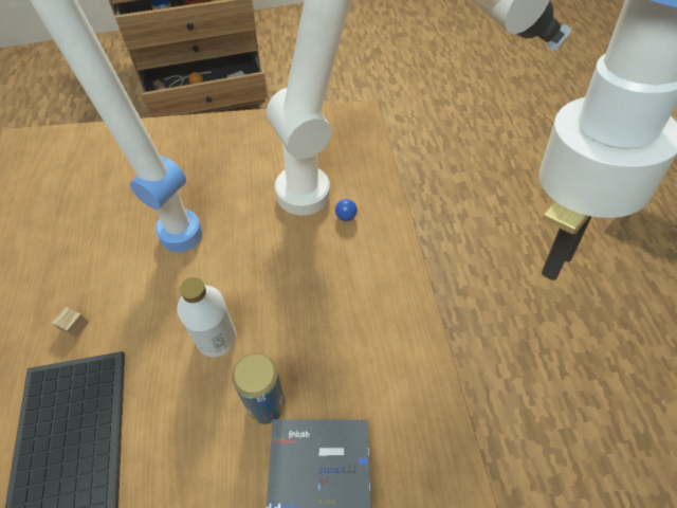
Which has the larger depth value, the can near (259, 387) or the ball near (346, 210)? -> ball
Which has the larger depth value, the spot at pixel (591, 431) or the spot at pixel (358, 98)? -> spot at pixel (358, 98)
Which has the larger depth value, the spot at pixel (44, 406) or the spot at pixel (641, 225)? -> spot at pixel (641, 225)
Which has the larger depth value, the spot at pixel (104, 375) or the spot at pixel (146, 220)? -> spot at pixel (146, 220)
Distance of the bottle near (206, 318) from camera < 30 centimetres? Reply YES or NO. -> NO
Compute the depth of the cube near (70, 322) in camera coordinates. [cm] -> 68.2
